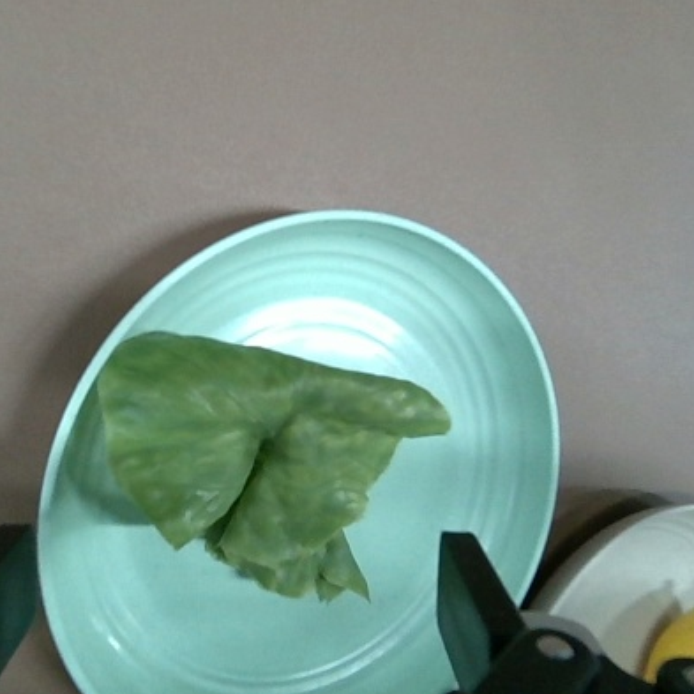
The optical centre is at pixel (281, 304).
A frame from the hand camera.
(1) I need the 3D location of the wrinkly green lettuce in the camera's coordinate frame (x right, y up, z backward). What is it in centimeters?
Solution: (-1.0, -4.9, -22.8)
